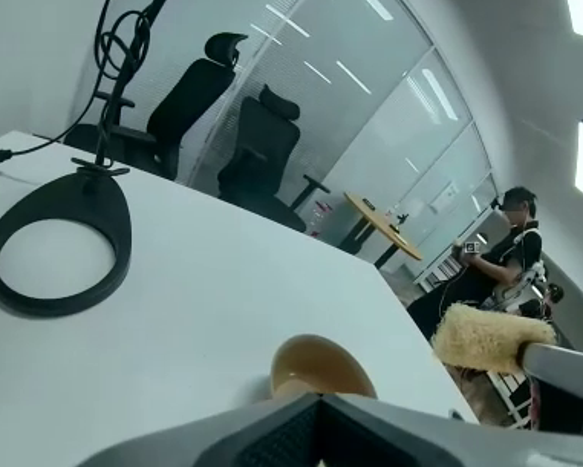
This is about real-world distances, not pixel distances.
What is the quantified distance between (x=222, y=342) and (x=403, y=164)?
8.725ft

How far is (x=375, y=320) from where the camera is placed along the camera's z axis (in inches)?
16.07

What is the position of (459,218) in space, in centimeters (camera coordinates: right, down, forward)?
(264.8, -34.2, 318.1)

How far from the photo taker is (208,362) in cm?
17.6

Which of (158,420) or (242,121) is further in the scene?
(242,121)

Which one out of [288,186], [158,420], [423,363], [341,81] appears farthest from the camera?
[288,186]

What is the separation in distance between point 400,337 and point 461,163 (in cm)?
310.7

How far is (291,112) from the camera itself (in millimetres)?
1625

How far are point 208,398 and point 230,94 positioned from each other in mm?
1931

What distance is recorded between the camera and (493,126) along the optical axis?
2320 millimetres

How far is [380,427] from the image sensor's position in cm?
5.8

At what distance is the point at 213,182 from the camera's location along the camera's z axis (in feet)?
6.479

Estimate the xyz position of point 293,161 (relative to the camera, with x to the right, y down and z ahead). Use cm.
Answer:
(0.8, -64.1, 207.2)

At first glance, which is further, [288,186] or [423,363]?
[288,186]

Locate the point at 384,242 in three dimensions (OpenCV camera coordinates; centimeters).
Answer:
(122.3, 9.6, 290.7)

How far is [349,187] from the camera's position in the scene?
236.9 centimetres

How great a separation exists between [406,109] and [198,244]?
2425 mm

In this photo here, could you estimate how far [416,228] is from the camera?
302.5 centimetres

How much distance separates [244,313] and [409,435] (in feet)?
0.720

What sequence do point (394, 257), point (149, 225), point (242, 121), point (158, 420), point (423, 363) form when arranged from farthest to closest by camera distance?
point (394, 257)
point (242, 121)
point (423, 363)
point (149, 225)
point (158, 420)

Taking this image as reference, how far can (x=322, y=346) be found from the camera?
0.678ft

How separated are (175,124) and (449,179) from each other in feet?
9.989
